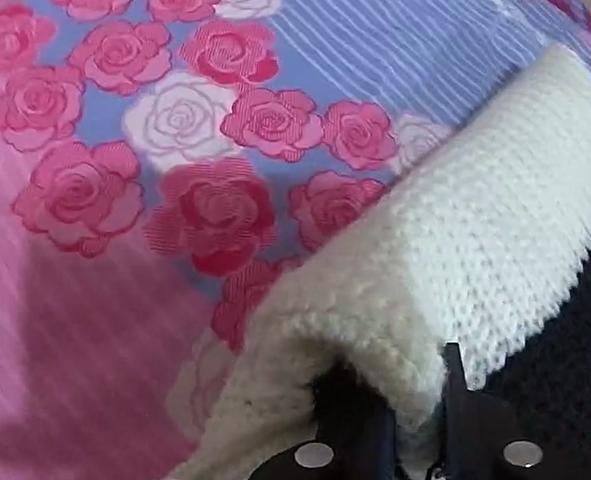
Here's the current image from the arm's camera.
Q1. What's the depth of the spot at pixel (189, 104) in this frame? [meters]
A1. about 0.172 m

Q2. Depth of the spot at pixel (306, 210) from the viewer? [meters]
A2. about 0.167 m

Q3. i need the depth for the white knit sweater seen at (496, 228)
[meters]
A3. about 0.138 m

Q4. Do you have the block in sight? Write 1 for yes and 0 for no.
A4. 0

